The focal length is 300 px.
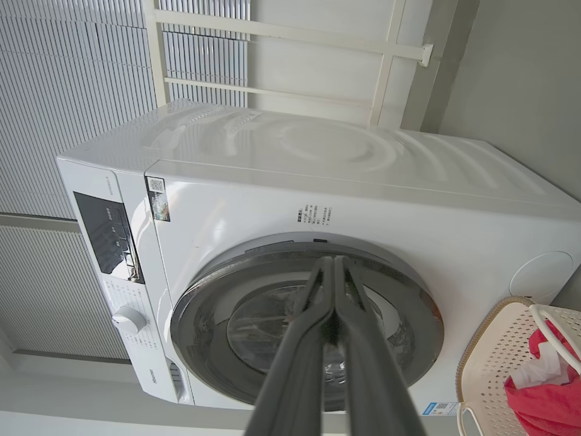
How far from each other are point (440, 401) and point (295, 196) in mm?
567

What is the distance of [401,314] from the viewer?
441 mm

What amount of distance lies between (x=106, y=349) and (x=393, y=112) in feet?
7.555

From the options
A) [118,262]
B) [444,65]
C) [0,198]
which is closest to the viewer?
[118,262]

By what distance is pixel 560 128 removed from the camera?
57.2 cm

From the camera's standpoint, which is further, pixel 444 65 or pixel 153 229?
pixel 444 65

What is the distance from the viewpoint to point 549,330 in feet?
1.204

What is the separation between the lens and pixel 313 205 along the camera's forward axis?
0.426m

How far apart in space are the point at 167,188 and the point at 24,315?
2.293 m

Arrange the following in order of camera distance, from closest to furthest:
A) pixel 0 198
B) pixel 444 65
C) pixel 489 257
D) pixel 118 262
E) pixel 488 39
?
pixel 489 257 < pixel 118 262 < pixel 488 39 < pixel 444 65 < pixel 0 198

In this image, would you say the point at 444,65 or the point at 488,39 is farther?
the point at 444,65

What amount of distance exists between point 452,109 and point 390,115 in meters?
0.277

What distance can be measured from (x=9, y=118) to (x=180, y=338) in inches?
62.05

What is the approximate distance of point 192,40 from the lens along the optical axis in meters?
1.247

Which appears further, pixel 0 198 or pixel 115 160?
pixel 0 198

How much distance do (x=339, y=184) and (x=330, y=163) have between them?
8.1 centimetres

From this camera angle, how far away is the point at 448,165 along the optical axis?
1.845 feet

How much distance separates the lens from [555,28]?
0.621 m

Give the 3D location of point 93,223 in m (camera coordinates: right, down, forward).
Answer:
(-0.311, 0.010, 0.501)

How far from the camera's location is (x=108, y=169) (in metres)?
0.447

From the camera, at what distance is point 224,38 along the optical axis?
1230mm

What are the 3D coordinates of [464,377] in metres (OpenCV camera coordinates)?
(0.354, 0.326, 0.542)

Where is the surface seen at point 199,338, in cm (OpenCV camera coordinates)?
(-15.4, 20.4, 50.3)
